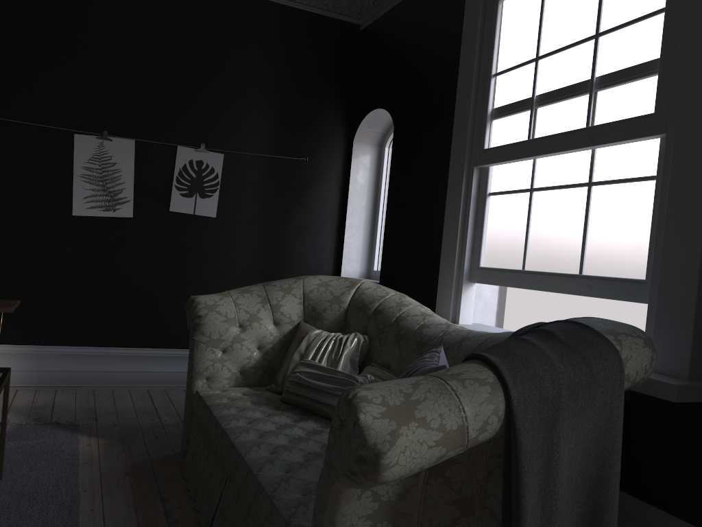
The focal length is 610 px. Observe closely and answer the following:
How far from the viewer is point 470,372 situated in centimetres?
152

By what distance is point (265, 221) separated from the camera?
5.62 meters

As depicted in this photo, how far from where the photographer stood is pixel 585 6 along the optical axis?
3055 mm

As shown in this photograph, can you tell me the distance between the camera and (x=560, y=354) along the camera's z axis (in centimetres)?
158

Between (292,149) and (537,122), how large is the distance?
2.85m

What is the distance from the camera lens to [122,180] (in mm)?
5101

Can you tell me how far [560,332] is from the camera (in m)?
1.68

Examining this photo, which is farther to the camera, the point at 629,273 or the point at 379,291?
the point at 379,291

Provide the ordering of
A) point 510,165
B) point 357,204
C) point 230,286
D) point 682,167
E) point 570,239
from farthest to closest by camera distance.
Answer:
1. point 357,204
2. point 230,286
3. point 510,165
4. point 570,239
5. point 682,167

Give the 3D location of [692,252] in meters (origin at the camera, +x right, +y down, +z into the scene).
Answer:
(1.33, -0.09, 2.36)

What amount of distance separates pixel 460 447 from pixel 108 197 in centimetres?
442

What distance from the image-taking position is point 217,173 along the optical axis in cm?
540

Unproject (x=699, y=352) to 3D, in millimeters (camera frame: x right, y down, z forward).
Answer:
(1351, 297, 2356)

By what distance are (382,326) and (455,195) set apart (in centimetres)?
103

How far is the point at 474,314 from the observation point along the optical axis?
13.2ft

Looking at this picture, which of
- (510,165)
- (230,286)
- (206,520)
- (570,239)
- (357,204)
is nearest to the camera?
(206,520)

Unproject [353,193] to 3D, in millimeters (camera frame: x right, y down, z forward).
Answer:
(23, -788, 5861)

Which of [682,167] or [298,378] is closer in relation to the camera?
[682,167]

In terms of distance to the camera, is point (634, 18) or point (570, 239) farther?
point (570, 239)

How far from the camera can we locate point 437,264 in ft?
14.1

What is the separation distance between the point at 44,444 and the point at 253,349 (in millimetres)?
1327

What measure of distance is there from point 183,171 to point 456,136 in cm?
252

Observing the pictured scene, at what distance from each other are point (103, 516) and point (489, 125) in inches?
117
